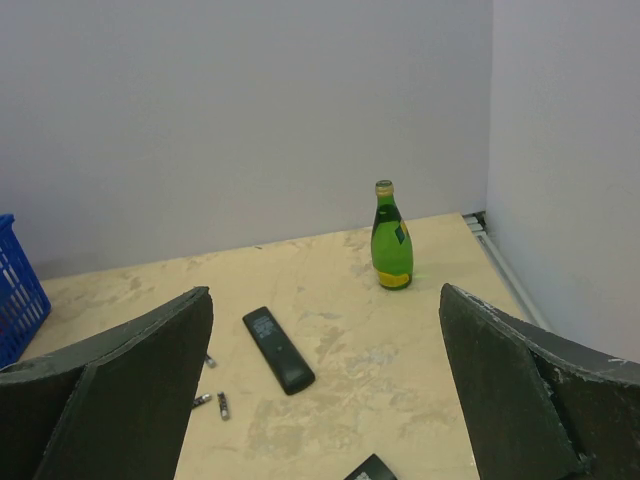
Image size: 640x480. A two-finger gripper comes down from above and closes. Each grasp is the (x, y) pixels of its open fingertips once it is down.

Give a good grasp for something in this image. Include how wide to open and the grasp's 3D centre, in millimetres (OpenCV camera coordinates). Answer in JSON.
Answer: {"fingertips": [[370, 207], [402, 200]], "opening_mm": 49, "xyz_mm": [89, -64, 597]}

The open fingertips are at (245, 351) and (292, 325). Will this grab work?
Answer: Yes

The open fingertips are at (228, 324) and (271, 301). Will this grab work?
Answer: No

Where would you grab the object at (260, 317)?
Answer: [[256, 358], [295, 337]]

